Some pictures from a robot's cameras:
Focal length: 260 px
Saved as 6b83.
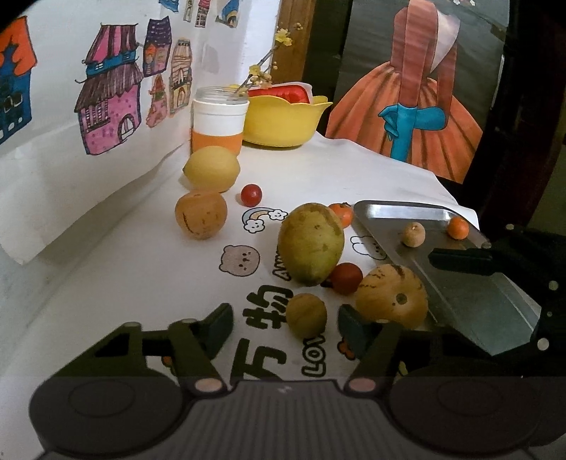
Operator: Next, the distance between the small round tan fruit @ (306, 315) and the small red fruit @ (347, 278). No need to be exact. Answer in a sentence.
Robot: The distance of the small round tan fruit @ (306, 315) from the small red fruit @ (347, 278) is about 5 centimetres.
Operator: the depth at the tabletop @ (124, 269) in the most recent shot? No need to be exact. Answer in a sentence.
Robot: The tabletop @ (124, 269) in the most recent shot lies at roughly 18 centimetres from the camera.
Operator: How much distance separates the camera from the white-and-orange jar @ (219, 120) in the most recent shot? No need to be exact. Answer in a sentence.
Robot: The image puts the white-and-orange jar @ (219, 120) in the most recent shot at a depth of 33 centimetres.
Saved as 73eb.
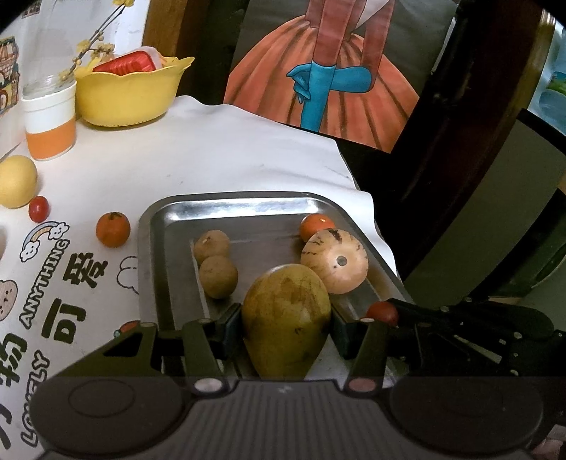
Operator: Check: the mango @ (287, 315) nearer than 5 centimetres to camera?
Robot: No.
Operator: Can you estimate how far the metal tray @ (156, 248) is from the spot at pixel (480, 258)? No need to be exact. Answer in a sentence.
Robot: The vector from the spot at pixel (480, 258) to the metal tray @ (156, 248) has a length of 76 centimetres.
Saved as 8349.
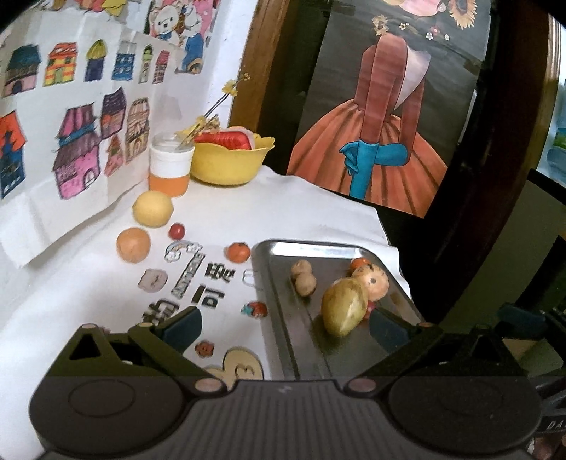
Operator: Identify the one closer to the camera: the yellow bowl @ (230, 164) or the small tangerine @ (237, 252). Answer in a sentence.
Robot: Comparing the yellow bowl @ (230, 164) with the small tangerine @ (237, 252), the nearer to the camera is the small tangerine.
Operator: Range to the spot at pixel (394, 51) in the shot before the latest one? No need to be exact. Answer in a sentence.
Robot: Seen from the camera, the spot at pixel (394, 51) in the shot before the latest one lies at a depth of 58 centimetres.
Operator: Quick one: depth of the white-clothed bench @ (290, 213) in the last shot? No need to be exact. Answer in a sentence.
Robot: The image puts the white-clothed bench @ (290, 213) in the last shot at a depth of 52 centimetres.
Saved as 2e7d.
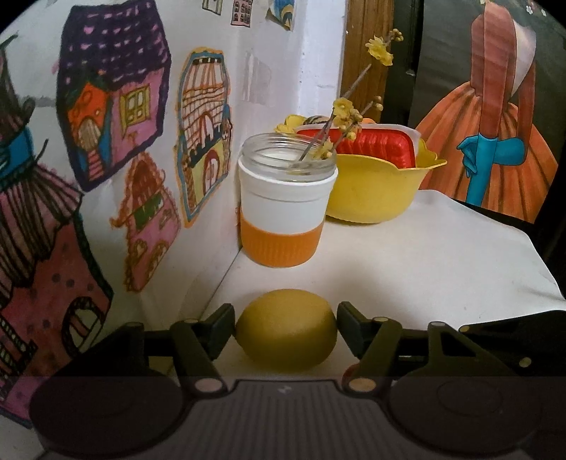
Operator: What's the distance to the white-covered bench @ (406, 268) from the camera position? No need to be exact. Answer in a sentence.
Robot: The camera is separated from the white-covered bench @ (406, 268) by 26 centimetres.
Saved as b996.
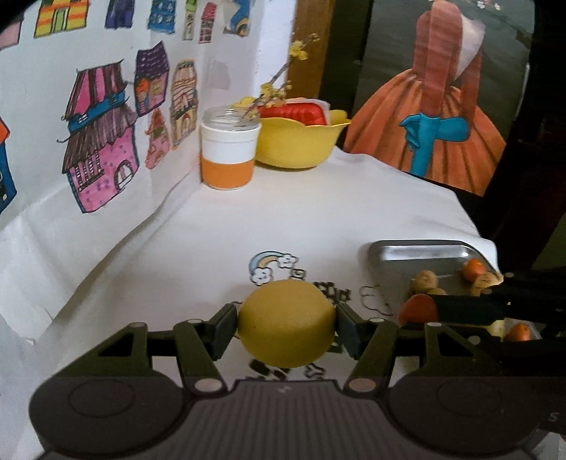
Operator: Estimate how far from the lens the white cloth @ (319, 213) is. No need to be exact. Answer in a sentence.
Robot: The white cloth @ (319, 213) lies at roughly 36 centimetres from the camera.
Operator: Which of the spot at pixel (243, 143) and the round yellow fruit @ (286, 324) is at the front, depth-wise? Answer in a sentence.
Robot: Of the spot at pixel (243, 143) and the round yellow fruit @ (286, 324), the lower depth value goes to the round yellow fruit @ (286, 324).
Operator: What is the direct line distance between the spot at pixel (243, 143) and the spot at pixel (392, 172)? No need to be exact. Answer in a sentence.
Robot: The 3D distance between the spot at pixel (243, 143) and the spot at pixel (392, 172) comes to 36 centimetres.
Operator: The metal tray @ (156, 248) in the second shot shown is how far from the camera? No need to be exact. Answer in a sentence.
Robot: The metal tray @ (156, 248) in the second shot shown is at a depth of 19 centimetres.
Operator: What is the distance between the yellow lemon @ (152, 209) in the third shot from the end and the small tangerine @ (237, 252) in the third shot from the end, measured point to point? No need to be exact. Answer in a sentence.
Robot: Measured point to point, the yellow lemon @ (152, 209) in the third shot from the end and the small tangerine @ (237, 252) in the third shot from the end are 14 centimetres apart.
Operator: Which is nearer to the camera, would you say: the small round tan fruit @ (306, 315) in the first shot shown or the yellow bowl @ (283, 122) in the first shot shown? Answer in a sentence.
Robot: Between the small round tan fruit @ (306, 315) in the first shot shown and the yellow bowl @ (283, 122) in the first shot shown, the one more in the foreground is the small round tan fruit.
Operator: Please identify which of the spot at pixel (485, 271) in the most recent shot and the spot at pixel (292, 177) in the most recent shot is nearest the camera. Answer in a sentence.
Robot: Weighing the spot at pixel (485, 271) in the most recent shot against the spot at pixel (292, 177) in the most recent shot for camera distance, the nearer is the spot at pixel (485, 271) in the most recent shot.
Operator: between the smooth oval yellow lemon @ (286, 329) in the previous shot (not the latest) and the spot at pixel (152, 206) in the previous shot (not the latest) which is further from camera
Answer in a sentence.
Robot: From the camera's viewpoint, the farther of the smooth oval yellow lemon @ (286, 329) in the previous shot (not the latest) and the spot at pixel (152, 206) in the previous shot (not the latest) is the smooth oval yellow lemon @ (286, 329) in the previous shot (not the latest).
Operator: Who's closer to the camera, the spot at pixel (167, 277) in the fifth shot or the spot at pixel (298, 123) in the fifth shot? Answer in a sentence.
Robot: In the comparison between the spot at pixel (167, 277) in the fifth shot and the spot at pixel (298, 123) in the fifth shot, the closer to the camera is the spot at pixel (167, 277) in the fifth shot.
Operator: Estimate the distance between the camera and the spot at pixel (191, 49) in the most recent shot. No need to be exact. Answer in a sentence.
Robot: Along the camera's viewing axis, the spot at pixel (191, 49) in the most recent shot is 23 centimetres out.
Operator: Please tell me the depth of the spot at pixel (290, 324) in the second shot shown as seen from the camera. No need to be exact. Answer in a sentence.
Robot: The spot at pixel (290, 324) in the second shot shown lies at roughly 12 centimetres from the camera.
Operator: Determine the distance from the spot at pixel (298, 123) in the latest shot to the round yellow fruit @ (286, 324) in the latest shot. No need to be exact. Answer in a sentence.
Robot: The spot at pixel (298, 123) in the latest shot and the round yellow fruit @ (286, 324) in the latest shot sit about 30 centimetres from each other.
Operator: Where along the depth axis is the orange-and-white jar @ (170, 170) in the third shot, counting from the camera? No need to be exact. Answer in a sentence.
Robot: The camera sees the orange-and-white jar @ (170, 170) in the third shot at a depth of 42 centimetres.
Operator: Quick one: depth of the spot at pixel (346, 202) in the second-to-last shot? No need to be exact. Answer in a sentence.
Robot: The z-distance from the camera to the spot at pixel (346, 202) in the second-to-last shot is 28 centimetres.
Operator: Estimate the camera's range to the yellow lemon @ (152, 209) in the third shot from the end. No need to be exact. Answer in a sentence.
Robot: The image puts the yellow lemon @ (152, 209) in the third shot from the end at a depth of 34 centimetres.
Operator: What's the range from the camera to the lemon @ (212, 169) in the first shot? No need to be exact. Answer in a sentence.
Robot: The camera sees the lemon @ (212, 169) in the first shot at a depth of 27 centimetres.
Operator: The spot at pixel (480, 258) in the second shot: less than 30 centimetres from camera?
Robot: No.
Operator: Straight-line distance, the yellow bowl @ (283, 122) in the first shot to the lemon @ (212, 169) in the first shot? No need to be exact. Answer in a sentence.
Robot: The yellow bowl @ (283, 122) in the first shot and the lemon @ (212, 169) in the first shot are 20 centimetres apart.
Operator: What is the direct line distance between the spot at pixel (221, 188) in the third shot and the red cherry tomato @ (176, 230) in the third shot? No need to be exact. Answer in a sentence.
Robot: The estimated distance from the red cherry tomato @ (176, 230) in the third shot to the spot at pixel (221, 188) in the third shot is 22 centimetres.
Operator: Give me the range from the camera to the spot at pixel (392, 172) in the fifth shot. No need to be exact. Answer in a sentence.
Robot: The distance between the camera and the spot at pixel (392, 172) in the fifth shot comes out to 53 centimetres.
